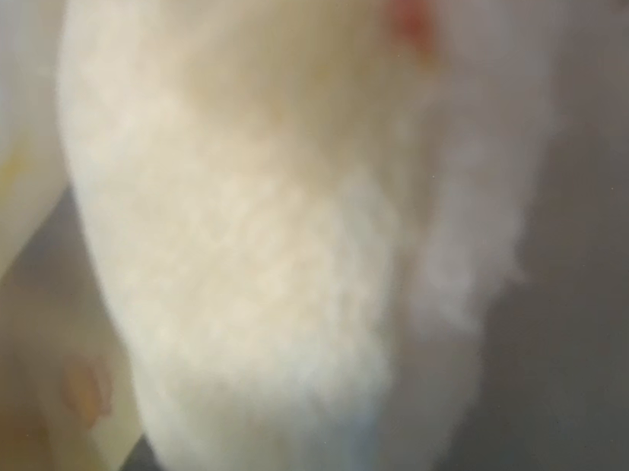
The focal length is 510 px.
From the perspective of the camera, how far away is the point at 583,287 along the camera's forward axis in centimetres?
8.1

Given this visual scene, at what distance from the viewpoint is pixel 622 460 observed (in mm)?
79

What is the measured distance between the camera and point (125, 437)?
0.370 ft

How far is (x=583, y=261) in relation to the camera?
0.080 meters

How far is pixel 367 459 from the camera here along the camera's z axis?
6.6cm
